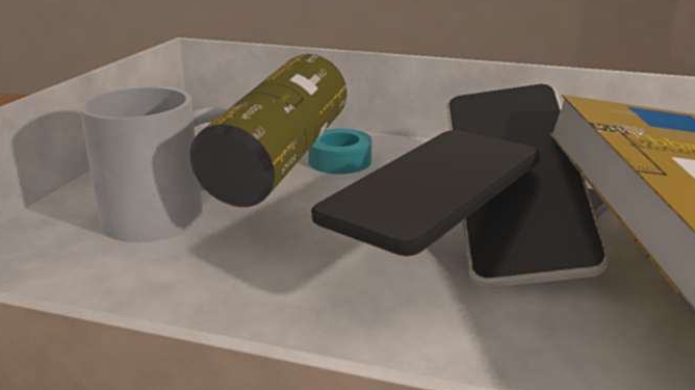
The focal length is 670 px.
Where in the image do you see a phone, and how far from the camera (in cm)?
[538,205], 39.8 cm

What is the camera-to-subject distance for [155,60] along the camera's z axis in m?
0.595

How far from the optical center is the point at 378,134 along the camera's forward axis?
1.971 ft

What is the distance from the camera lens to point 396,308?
36.1 cm

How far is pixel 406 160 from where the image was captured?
40.0 cm

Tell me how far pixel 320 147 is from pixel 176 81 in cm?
19.0

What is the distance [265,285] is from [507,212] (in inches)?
5.82

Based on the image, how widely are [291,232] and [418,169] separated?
10.0cm

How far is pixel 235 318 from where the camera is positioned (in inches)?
13.94

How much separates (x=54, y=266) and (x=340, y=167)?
0.700 ft

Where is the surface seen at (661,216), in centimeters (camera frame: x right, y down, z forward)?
(14.4, 1.0, 30.5)

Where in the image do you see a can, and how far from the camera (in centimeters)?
(267, 131), 38.1 centimeters

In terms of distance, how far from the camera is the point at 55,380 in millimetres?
252

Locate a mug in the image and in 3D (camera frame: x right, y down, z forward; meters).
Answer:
[144, 161], at (-0.121, -0.020, 0.405)

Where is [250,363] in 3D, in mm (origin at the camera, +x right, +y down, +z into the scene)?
(-31, 54, 218)

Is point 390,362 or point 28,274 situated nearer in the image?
point 390,362

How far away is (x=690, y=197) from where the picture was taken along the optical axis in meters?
0.309

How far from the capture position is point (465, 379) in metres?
0.310
